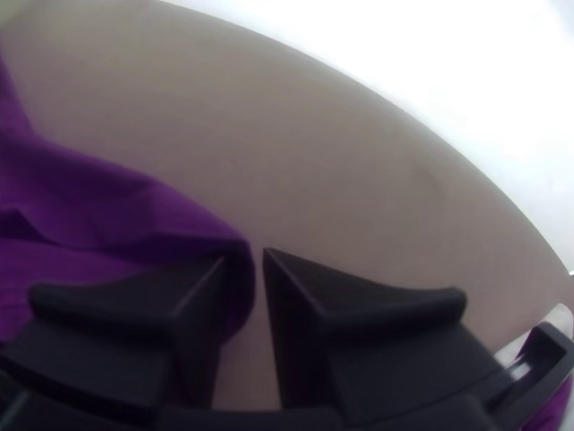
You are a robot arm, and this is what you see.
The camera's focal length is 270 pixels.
Prompt: Give me the range from the camera to the spot at (228, 152).
A: 10.3cm
B: 15.2cm
Response: B

Prompt: I want to know how far the spot at (233, 173) is from the camera.
A: 30.3cm
B: 3.6cm
C: 14.9cm
D: 7.3cm
Response: C

Prompt: Which is the more distant of the spot at (448, 20) and the spot at (96, 145)?
A: the spot at (448, 20)
B: the spot at (96, 145)
Response: A

Prompt: For my depth test, please say which of the spot at (232, 402) and the spot at (172, 114) is the farther object.
A: the spot at (172, 114)
B: the spot at (232, 402)
Response: A

Prompt: At what distance from the camera does the spot at (331, 54) appear?
A: 37.2cm
B: 20.8cm
Response: B

Prompt: The spot at (228, 152) and the spot at (233, 173): distance?
A: 2.4cm
B: 1.3cm
Response: B

